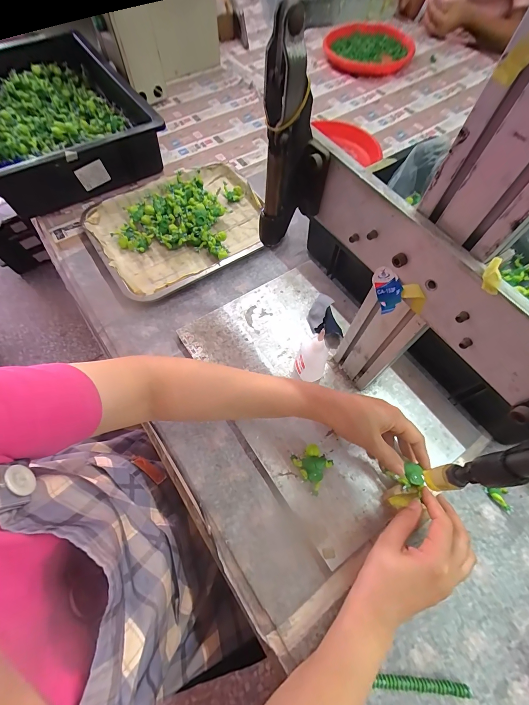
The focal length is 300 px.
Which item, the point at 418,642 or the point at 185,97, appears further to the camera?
the point at 185,97

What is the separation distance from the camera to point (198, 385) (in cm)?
31.3

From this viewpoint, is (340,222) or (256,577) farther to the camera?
(256,577)

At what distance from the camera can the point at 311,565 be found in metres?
0.320

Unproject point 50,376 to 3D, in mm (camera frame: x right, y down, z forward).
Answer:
(-172, 20, 244)

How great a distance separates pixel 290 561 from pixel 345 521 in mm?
72

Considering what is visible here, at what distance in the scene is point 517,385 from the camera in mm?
206

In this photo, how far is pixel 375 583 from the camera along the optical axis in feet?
0.891

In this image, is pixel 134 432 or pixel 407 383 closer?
pixel 407 383

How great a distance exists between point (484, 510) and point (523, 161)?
0.366 meters

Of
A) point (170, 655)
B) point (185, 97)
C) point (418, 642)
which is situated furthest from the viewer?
point (185, 97)

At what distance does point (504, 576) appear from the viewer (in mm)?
326

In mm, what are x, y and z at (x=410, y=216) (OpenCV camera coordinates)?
(102, -95, 214)

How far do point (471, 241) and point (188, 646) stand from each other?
0.545 meters

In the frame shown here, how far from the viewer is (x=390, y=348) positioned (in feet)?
1.029

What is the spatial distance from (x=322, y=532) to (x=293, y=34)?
0.412 metres

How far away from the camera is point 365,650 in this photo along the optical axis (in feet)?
0.833

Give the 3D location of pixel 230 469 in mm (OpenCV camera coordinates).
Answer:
(-41, 141, 363)

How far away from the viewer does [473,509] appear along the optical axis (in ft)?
1.165

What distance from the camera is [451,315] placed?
0.730 feet

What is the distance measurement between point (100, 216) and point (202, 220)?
0.682ft

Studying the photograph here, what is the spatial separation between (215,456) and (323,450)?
0.432 feet

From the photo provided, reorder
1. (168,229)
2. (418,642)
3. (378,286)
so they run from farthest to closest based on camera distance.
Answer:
1. (168,229)
2. (418,642)
3. (378,286)
